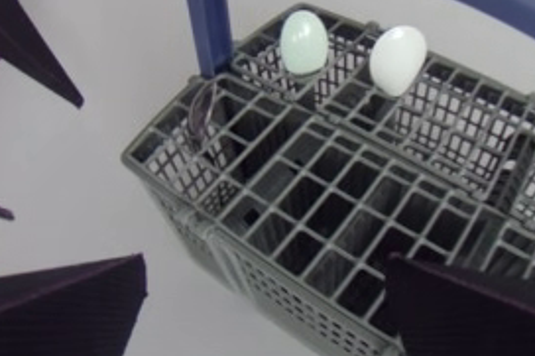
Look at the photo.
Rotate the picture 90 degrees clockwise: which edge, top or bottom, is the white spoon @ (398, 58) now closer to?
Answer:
bottom
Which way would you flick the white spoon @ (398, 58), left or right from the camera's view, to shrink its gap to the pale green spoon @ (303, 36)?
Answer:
left
